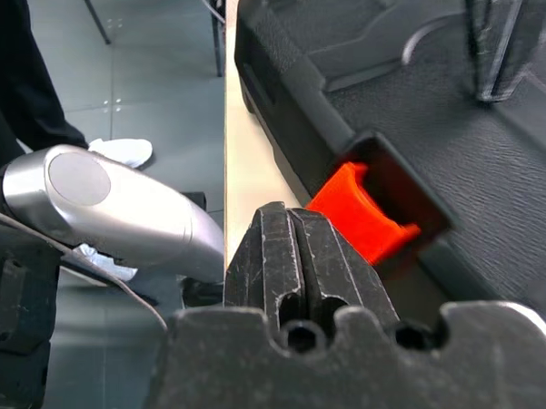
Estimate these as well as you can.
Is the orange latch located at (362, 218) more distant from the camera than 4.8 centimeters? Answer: Yes
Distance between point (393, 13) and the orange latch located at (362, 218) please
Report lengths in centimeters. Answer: 9.0
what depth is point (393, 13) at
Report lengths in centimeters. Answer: 14.7
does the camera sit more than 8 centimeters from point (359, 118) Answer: Yes
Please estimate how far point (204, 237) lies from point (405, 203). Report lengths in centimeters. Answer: 34.0
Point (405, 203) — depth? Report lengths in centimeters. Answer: 11.3
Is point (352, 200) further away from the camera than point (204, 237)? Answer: No
